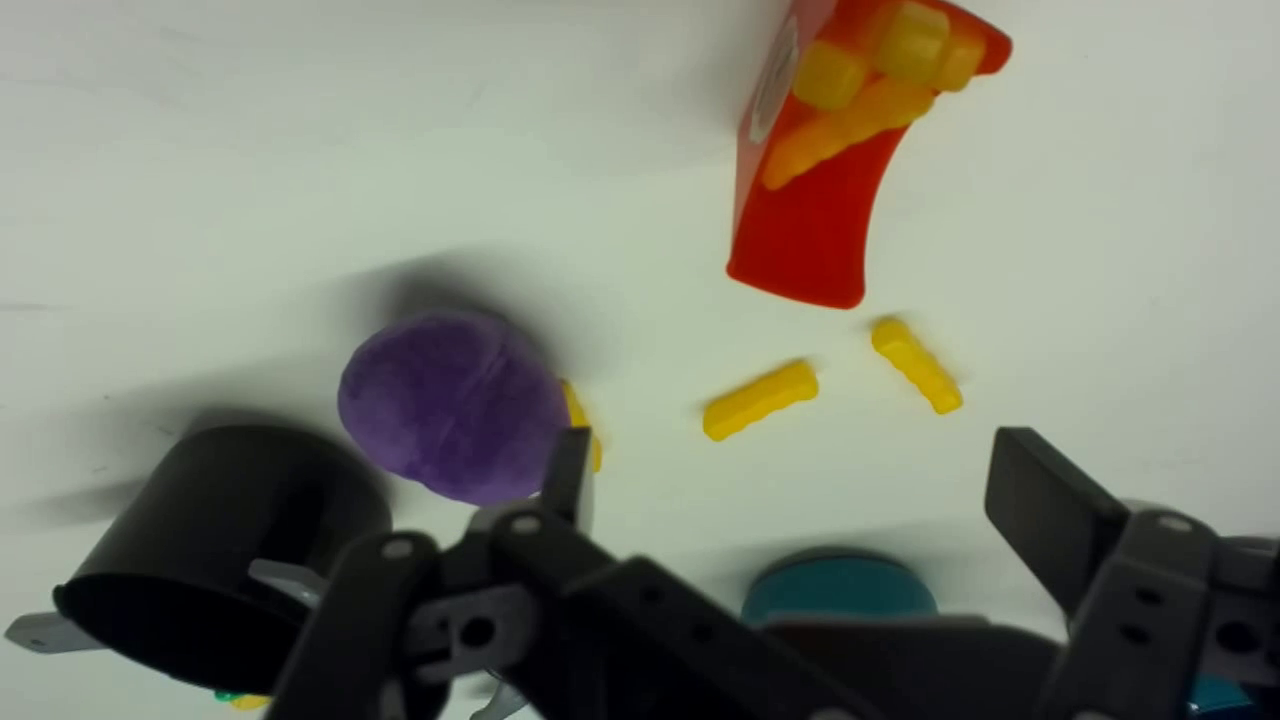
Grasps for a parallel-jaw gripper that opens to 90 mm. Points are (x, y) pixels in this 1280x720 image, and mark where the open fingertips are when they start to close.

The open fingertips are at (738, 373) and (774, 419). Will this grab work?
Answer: Yes

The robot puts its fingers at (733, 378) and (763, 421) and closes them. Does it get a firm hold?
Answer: Yes

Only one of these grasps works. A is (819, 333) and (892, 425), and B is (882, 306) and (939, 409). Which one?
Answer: B

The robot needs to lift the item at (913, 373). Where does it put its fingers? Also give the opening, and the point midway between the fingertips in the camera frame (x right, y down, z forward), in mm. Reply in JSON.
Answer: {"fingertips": [[881, 379], [956, 338]], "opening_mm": 34, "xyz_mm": [112, -2, 299]}

